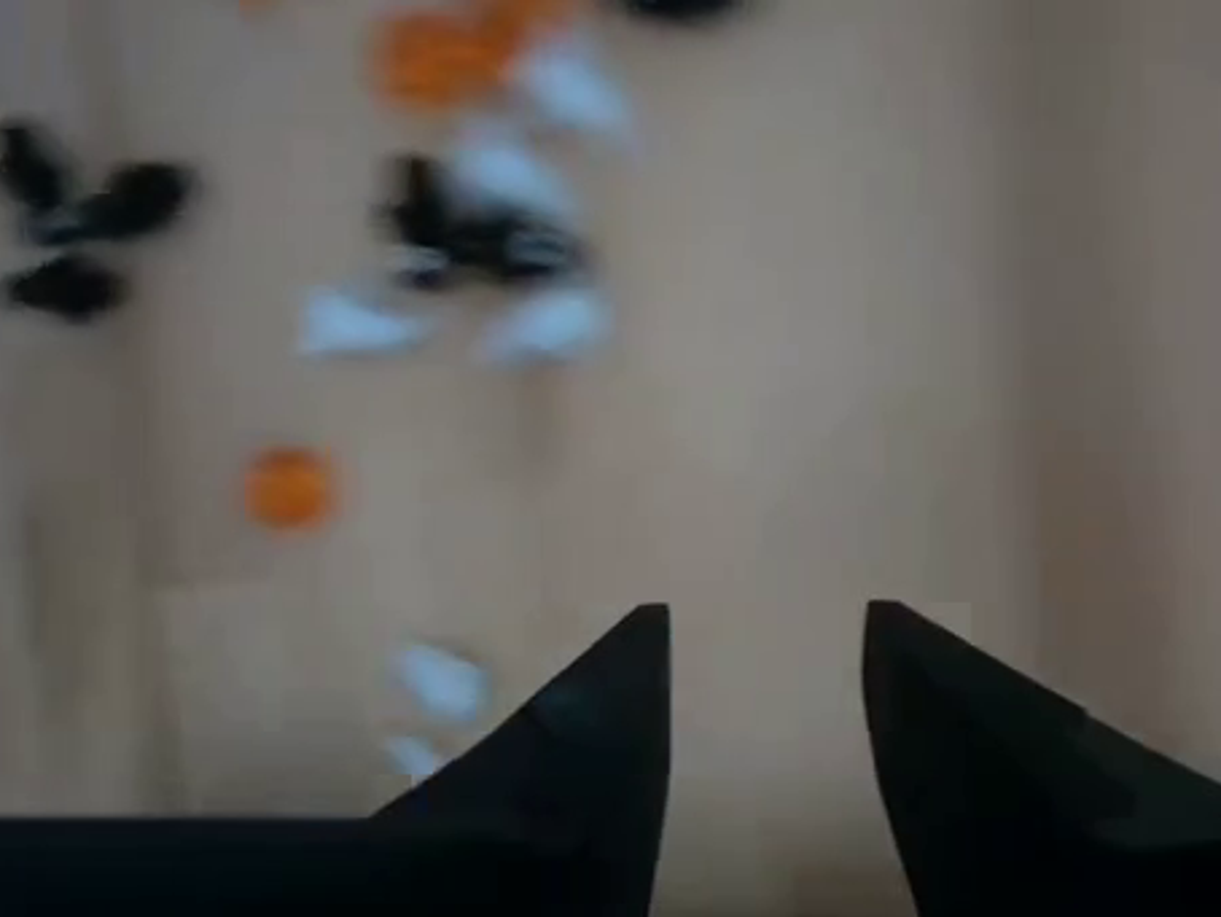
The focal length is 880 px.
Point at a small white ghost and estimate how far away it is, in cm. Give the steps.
Pixel: (350, 326)
Edges: (305, 322), (426, 322)
Span in the image = 426 − 305 = 121 px
Real span ≈ 3.3 cm
Distance = focal length × real span ÷ span in the image = 880 × 3.3 ÷ 121 = 24.0 cm
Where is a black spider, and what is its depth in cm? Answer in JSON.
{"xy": [68, 219], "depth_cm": 25.7}
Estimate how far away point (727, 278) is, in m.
0.218
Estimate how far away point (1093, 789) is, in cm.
6.2
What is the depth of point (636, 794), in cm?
8.2
